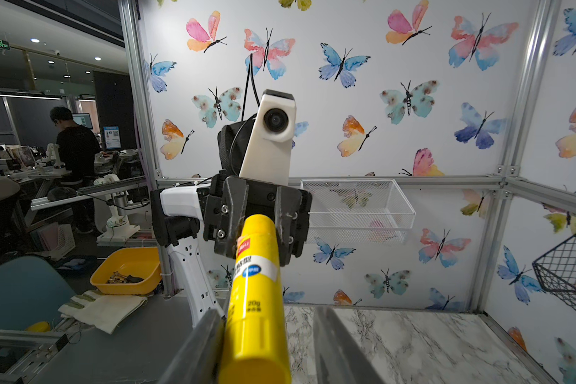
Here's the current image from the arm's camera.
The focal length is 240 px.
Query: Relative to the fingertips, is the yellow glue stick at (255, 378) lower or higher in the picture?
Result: Lower.
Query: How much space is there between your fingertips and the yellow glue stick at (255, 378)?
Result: Approx. 2.1 cm.
